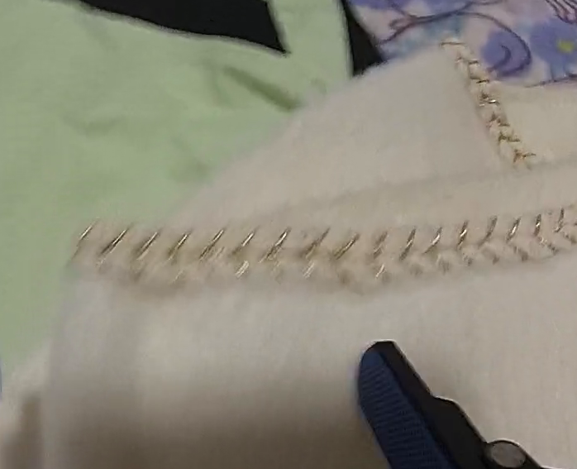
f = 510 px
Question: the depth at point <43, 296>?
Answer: ~16.5cm

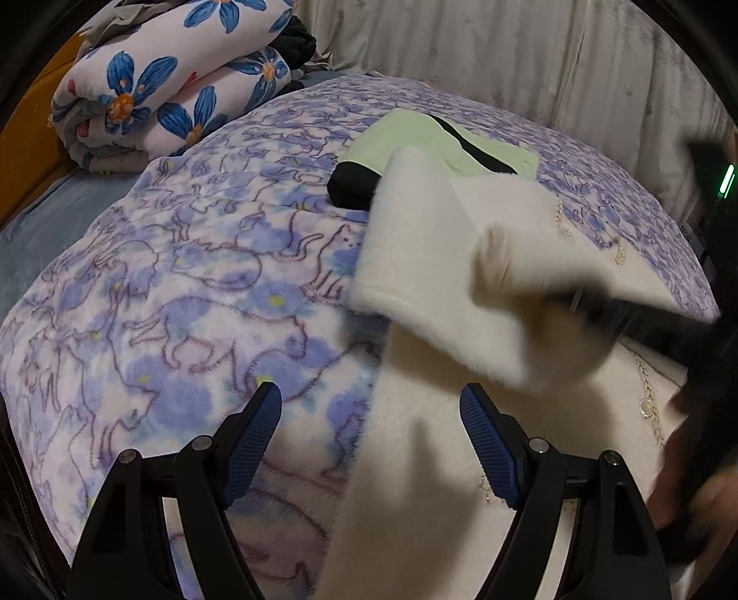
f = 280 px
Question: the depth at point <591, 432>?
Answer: ~15.5cm

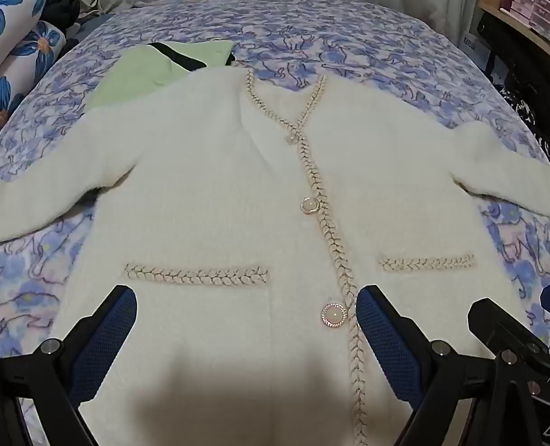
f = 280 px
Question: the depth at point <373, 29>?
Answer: ~72.0cm

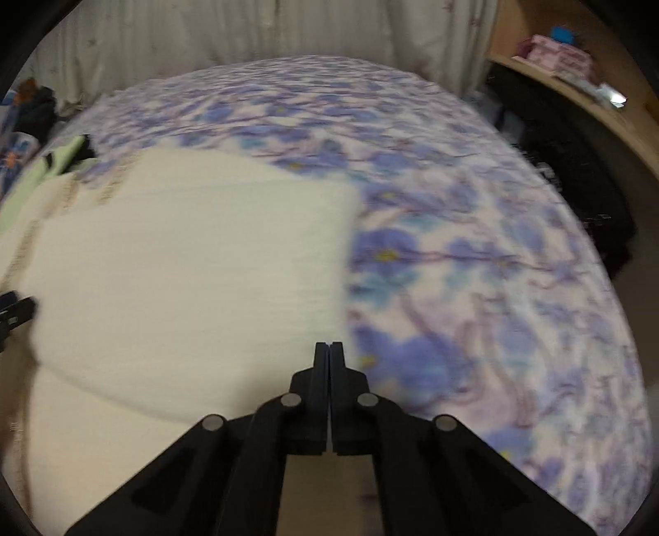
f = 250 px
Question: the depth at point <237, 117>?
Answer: ~30.0cm

